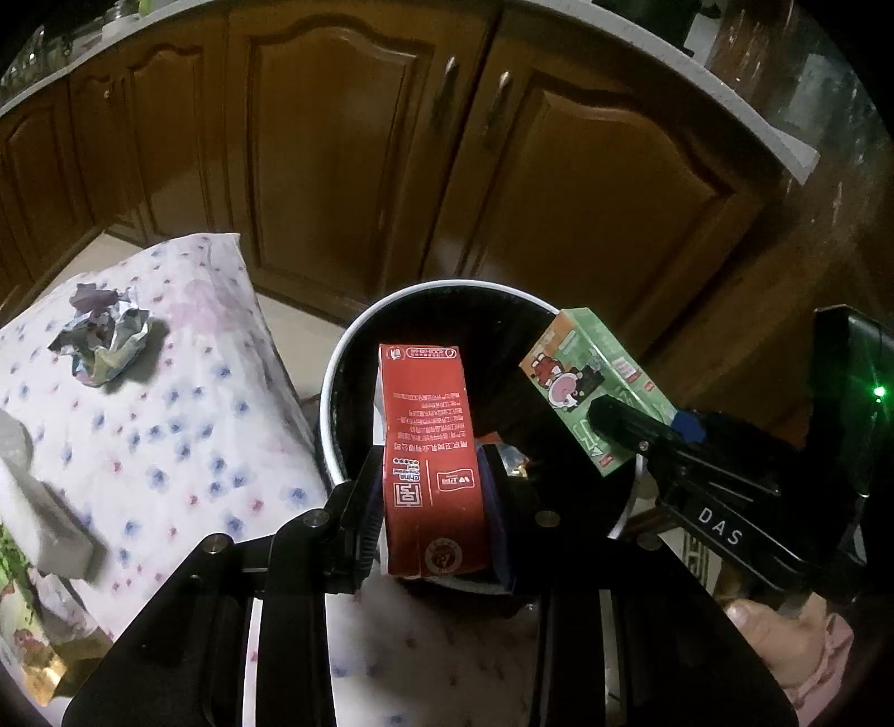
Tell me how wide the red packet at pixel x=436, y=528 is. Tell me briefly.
The real width of the red packet at pixel x=436, y=528 is roughly 3.0 centimeters.
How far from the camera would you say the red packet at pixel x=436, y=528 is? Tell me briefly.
The depth of the red packet at pixel x=436, y=528 is 9.7 centimeters.
